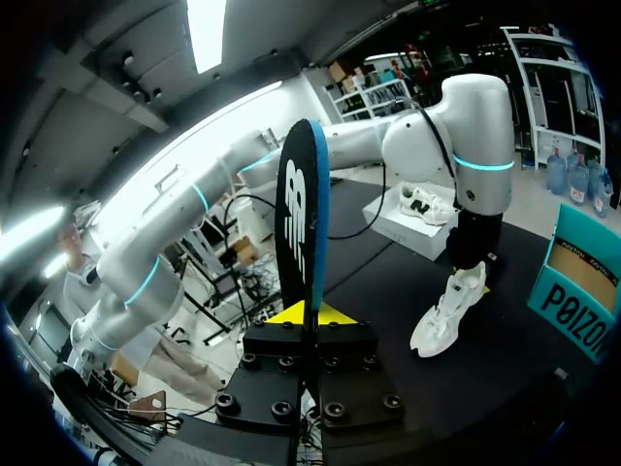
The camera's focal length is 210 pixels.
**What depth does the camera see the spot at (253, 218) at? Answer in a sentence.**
The z-distance from the camera to the spot at (253, 218) is 3.12 meters.

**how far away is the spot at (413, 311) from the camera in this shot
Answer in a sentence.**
The camera depth at the spot at (413, 311) is 0.49 meters.

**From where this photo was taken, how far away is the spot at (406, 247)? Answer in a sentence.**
The range from the camera to the spot at (406, 247) is 0.70 meters.

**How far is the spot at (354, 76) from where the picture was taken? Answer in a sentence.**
The distance between the lens and the spot at (354, 76) is 3.37 meters.

